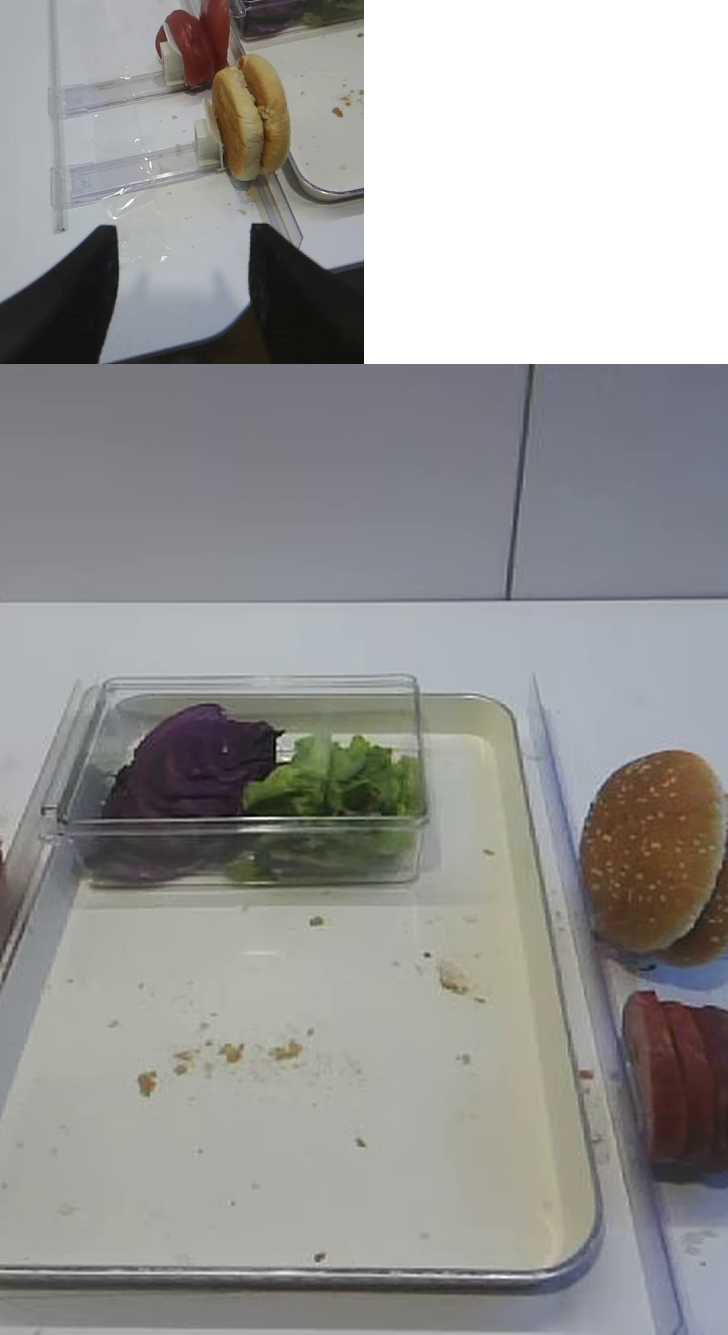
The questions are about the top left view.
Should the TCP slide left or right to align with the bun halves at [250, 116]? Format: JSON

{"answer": "right"}

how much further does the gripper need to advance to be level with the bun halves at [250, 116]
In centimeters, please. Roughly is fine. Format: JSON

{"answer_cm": 14}

